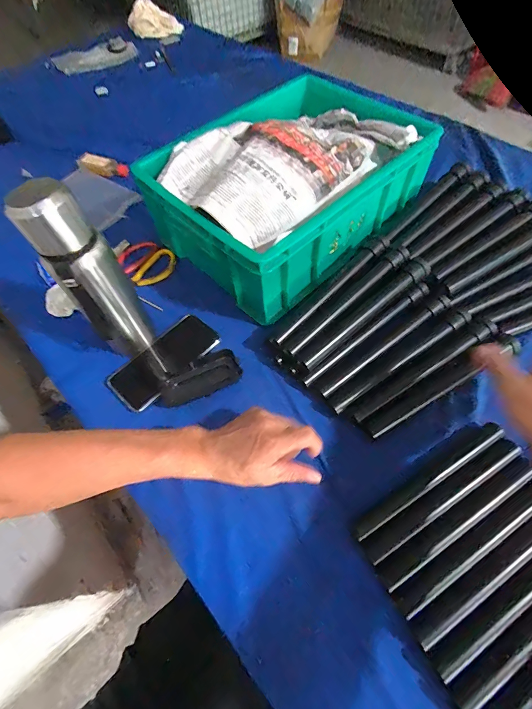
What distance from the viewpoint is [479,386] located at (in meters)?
0.455

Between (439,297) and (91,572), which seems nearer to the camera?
(439,297)

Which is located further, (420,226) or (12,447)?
(420,226)

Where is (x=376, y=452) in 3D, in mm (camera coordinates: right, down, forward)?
(134, 120, 421)

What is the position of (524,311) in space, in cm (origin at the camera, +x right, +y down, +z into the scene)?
(37.7, -6.3, 50.2)

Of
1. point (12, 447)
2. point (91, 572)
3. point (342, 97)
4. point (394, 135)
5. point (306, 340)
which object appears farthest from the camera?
point (91, 572)

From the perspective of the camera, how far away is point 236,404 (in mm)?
490

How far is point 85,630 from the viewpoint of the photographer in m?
0.894

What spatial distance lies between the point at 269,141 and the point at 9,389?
3.945 ft

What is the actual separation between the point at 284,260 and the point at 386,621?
16.03 inches

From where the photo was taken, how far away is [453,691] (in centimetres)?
30.0

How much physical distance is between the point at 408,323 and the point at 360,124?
1.140 ft

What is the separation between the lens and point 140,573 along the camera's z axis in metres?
0.983

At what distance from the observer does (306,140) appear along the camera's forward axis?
531mm

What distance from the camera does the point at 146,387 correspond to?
0.487 meters

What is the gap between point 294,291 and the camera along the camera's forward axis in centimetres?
54.3

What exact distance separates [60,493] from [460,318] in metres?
0.543

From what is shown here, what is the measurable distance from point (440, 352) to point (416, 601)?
0.971 ft

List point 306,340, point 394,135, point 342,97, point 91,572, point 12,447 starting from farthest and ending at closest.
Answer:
point 91,572 > point 342,97 > point 394,135 > point 306,340 > point 12,447

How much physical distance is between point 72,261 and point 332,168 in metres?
0.382

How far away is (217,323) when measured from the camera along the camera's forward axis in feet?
1.804

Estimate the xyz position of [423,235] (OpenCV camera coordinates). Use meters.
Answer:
(0.257, -0.194, 0.561)

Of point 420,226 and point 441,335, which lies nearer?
point 441,335
